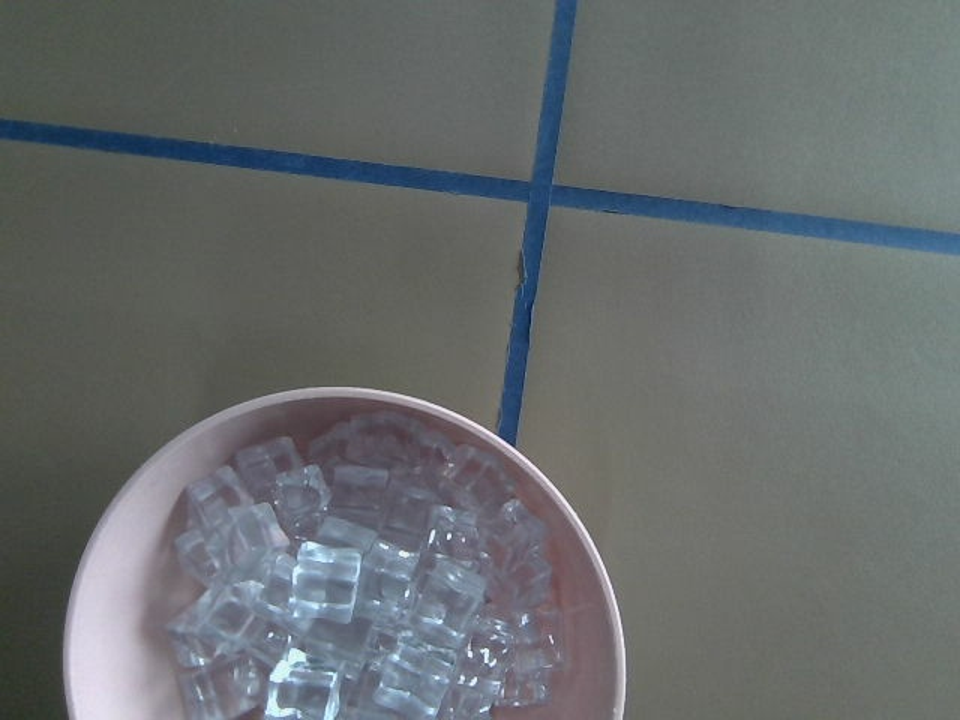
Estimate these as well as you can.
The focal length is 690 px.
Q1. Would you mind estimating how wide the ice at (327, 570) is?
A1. Approximately 2.5 centimetres.

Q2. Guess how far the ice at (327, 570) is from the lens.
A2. Approximately 26.4 centimetres.

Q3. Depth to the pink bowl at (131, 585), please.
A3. Approximately 27.6 centimetres.

